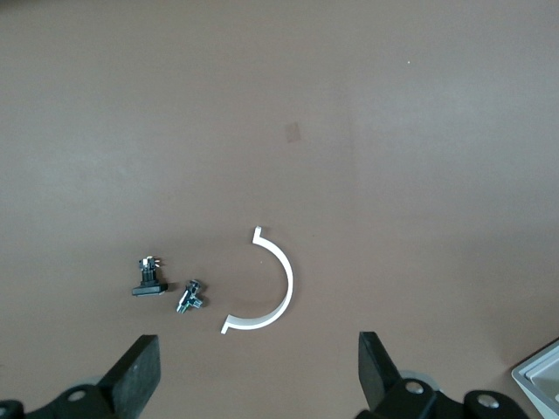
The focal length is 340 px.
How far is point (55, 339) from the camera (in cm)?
61.5
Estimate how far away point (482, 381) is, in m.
0.592
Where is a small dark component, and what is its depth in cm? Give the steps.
Location: (150, 287)
Opposite edges: (149, 256), (149, 294)
Span in pixels = 294 − 256 = 38 px
True span ≈ 6.5 cm
Distance from the camera = focal length × true span / span in pixels = 340 × 6.5 / 38 = 58.2 cm
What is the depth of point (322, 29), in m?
0.532
